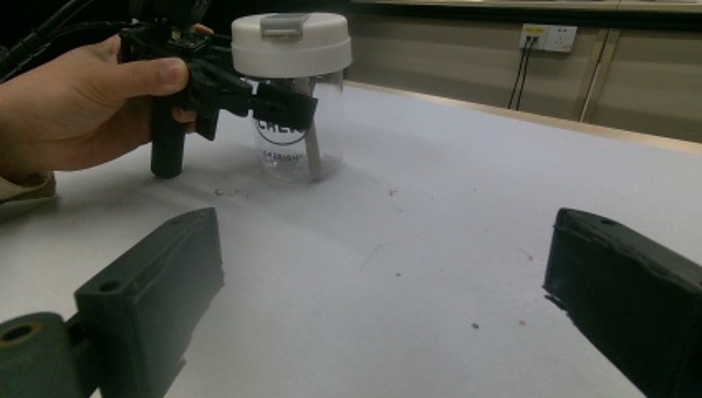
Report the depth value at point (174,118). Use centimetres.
roughly 26.5 cm
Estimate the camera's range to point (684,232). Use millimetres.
roughly 226 mm
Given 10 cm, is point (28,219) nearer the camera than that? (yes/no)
no
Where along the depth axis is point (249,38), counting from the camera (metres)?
roughly 0.223 m
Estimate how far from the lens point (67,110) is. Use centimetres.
roughly 21.2 cm
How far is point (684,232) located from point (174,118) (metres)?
roughly 0.353 m
